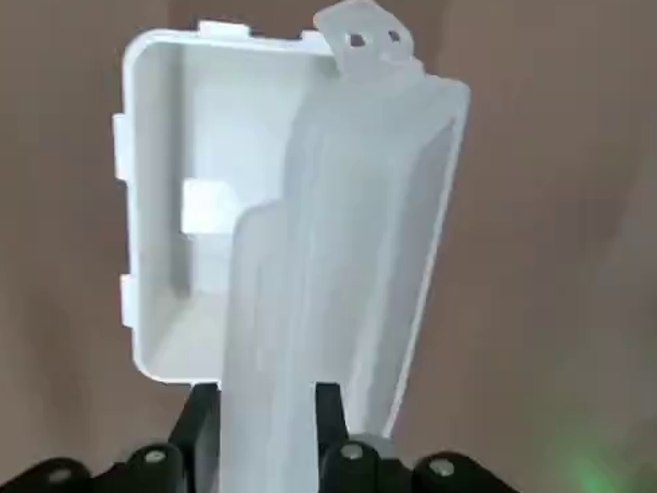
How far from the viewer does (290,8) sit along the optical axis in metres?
0.340

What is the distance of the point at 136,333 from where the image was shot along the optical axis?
0.313m

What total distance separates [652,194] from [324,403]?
41.3 cm

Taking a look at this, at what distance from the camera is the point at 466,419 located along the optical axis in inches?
20.84

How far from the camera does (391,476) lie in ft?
0.351

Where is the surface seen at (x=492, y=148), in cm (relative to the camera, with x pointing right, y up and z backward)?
(12.5, 7.6, -40.4)

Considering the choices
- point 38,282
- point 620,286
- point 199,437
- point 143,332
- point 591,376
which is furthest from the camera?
point 591,376

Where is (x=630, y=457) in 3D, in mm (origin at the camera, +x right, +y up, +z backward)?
(323, -225, -583)

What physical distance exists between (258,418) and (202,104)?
22.6 cm

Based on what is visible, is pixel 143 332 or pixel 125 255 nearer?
pixel 143 332

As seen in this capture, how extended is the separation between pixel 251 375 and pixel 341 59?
0.506ft

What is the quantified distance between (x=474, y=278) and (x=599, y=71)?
0.186 metres

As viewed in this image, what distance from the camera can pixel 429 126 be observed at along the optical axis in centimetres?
24.7

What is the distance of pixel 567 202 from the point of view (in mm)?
432

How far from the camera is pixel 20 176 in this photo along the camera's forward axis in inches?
14.45

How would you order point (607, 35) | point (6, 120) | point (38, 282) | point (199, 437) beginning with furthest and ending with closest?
point (38, 282) → point (607, 35) → point (6, 120) → point (199, 437)

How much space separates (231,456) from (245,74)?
24.5cm

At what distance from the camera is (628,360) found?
519 mm

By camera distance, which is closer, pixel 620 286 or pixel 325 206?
pixel 325 206

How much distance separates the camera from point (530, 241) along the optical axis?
44.5 centimetres

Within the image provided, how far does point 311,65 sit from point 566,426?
0.446m

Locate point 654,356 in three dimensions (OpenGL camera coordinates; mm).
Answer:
(313, -105, -521)

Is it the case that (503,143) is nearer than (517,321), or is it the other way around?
(503,143)
